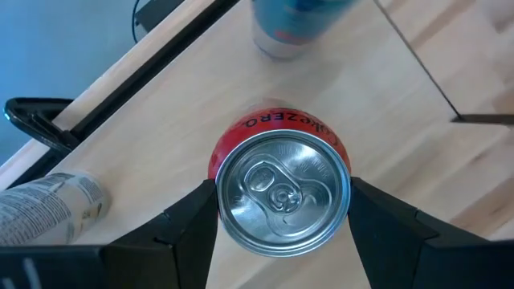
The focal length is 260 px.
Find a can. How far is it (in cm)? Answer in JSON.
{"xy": [279, 164], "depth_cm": 9.8}
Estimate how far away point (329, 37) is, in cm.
21.5
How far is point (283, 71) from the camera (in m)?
0.219
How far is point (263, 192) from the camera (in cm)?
10.1
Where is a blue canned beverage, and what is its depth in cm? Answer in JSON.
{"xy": [291, 21], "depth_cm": 12.9}
